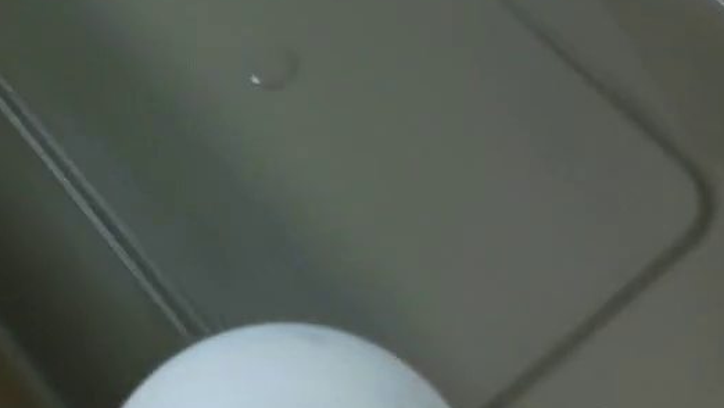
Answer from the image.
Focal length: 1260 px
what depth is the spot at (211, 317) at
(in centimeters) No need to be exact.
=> 26 centimeters.
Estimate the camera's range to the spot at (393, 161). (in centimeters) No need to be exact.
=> 27 centimeters.
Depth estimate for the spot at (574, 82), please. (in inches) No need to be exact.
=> 11 inches.
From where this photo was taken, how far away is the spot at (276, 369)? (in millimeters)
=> 111 millimeters.
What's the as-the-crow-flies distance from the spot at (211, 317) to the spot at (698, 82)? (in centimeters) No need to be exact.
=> 12 centimeters.
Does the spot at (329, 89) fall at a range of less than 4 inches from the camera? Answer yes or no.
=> No.
